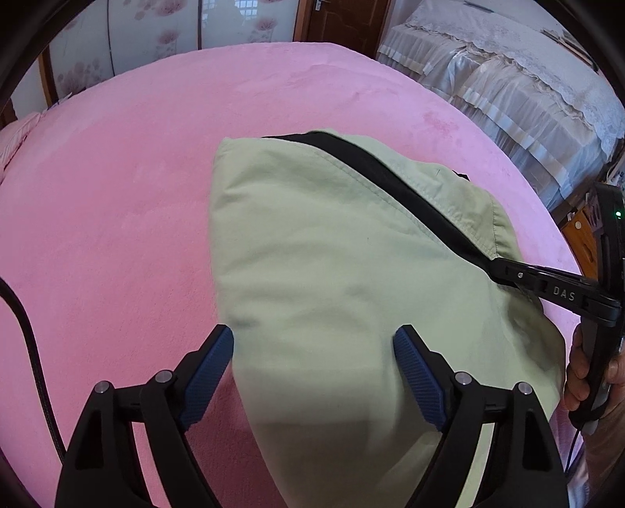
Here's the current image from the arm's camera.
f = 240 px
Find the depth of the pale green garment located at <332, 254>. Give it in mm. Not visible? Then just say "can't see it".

133mm

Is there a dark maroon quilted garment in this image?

nope

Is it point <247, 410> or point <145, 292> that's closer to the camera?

point <247, 410>

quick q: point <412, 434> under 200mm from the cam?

yep

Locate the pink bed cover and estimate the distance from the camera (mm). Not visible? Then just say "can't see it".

<117, 195>, 186mm

